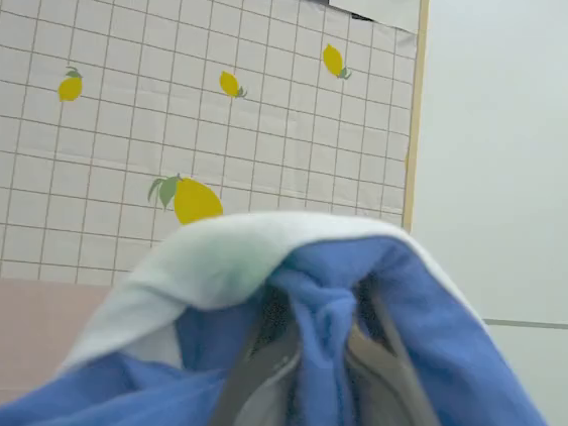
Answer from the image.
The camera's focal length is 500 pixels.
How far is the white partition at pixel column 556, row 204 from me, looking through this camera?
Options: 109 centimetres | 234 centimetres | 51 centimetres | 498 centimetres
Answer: 109 centimetres
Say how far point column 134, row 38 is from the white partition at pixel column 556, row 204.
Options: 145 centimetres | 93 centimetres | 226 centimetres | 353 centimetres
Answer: 93 centimetres
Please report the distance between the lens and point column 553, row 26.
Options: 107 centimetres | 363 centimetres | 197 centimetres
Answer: 107 centimetres
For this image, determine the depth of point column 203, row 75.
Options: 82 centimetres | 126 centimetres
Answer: 82 centimetres
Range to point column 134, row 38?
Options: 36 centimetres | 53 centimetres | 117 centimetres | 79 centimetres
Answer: 79 centimetres
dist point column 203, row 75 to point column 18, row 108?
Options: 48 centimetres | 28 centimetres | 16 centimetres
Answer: 28 centimetres
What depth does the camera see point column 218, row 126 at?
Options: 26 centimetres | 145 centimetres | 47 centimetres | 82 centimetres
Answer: 82 centimetres
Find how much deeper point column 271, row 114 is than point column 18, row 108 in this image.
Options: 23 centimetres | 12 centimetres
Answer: 12 centimetres
